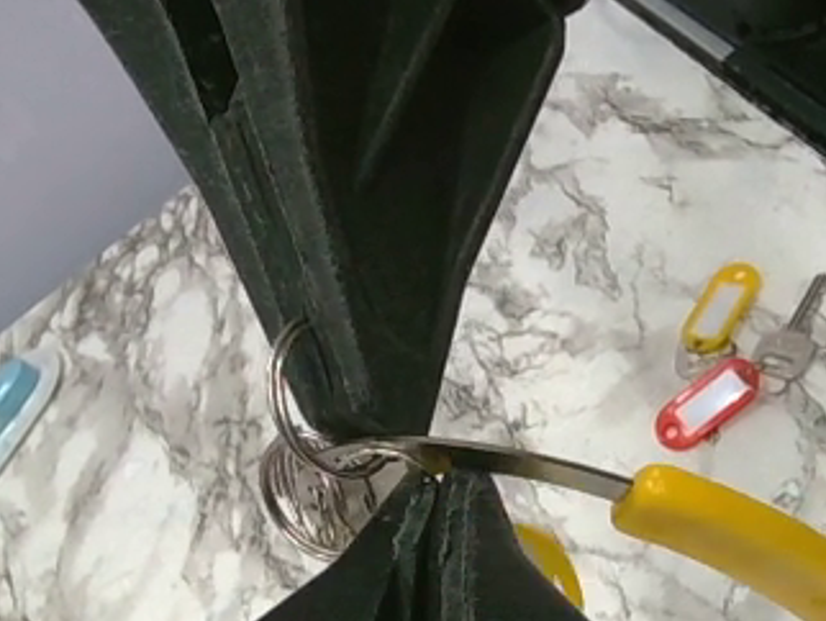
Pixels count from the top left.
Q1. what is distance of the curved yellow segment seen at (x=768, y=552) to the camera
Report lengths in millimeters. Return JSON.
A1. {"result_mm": 170}

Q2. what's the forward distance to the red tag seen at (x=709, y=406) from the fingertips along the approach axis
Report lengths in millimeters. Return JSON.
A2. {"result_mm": 171}

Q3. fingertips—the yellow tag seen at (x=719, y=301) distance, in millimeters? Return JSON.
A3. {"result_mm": 315}

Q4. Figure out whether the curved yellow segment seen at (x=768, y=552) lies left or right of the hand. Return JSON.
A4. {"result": "right"}

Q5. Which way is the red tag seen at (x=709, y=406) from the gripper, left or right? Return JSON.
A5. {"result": "right"}

